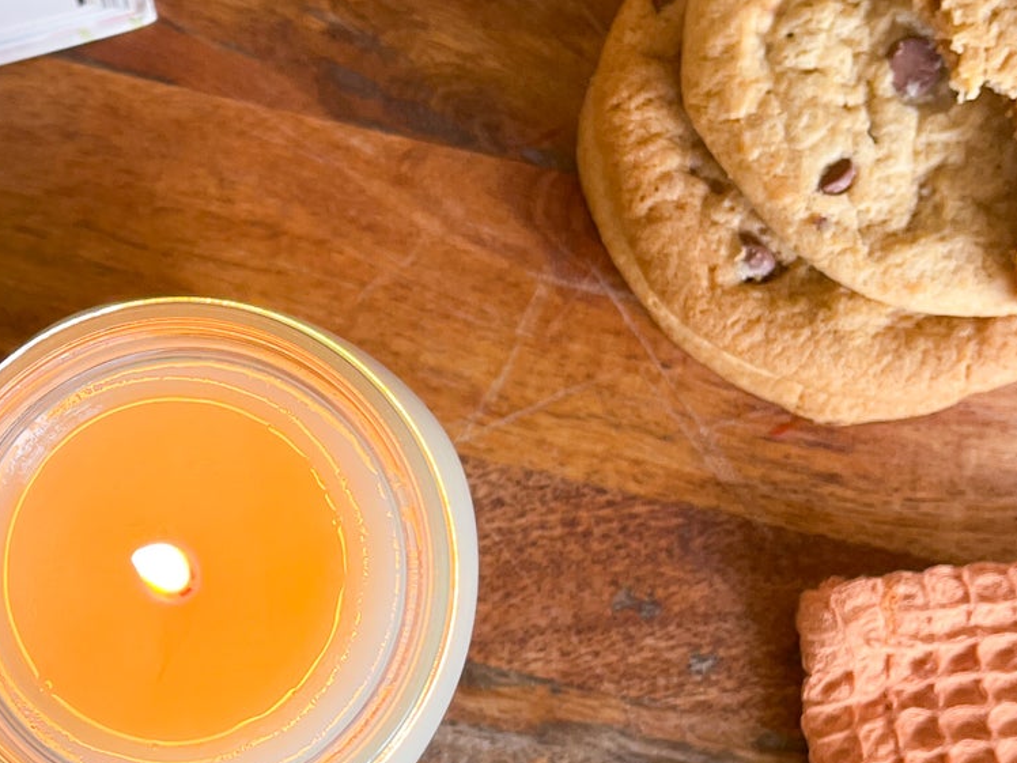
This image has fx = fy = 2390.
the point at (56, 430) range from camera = 320 mm
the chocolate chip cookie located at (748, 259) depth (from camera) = 319 mm
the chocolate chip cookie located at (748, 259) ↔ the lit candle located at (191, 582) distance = 86 mm
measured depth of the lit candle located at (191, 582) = 318 mm
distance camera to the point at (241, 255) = 341 mm
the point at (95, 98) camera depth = 344 mm
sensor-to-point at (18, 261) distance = 341 mm
